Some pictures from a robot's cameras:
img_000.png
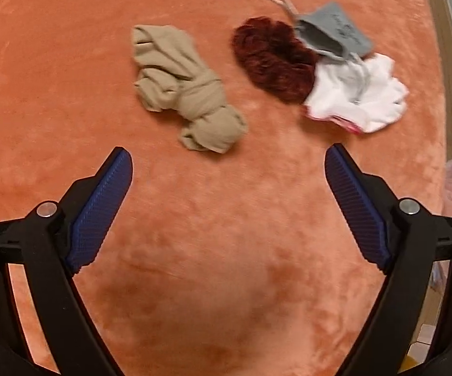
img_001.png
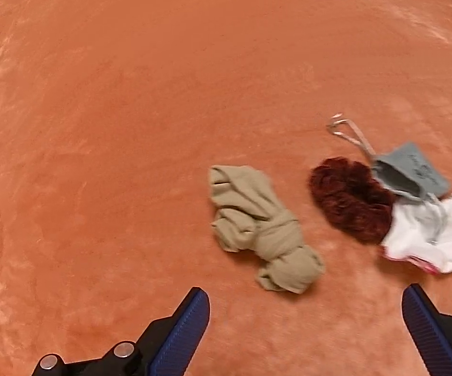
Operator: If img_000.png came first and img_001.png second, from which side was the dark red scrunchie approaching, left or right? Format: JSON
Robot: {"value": "left"}
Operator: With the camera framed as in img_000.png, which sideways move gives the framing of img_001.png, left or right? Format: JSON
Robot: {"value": "left"}
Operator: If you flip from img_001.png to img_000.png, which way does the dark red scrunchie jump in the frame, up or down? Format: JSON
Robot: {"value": "up"}
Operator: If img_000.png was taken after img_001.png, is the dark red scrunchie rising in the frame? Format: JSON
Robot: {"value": "yes"}
